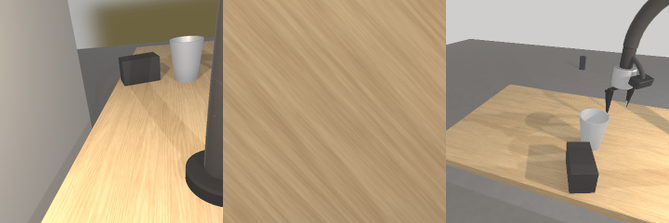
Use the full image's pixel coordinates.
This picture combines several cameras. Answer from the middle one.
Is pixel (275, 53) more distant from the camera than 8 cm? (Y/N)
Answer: Y.
